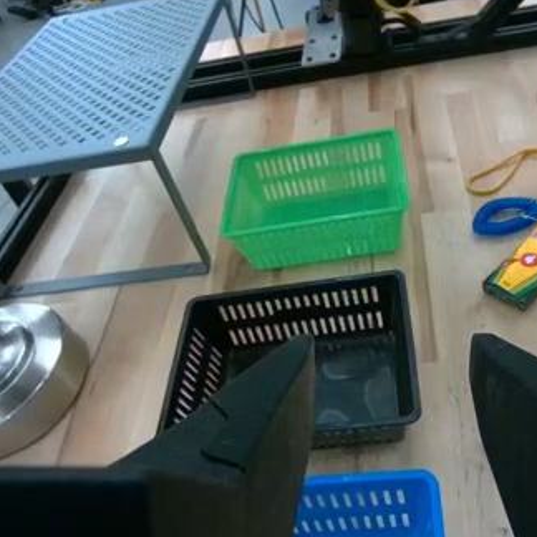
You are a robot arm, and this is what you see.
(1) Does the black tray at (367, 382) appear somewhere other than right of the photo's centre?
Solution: No
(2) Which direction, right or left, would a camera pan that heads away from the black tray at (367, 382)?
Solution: Left
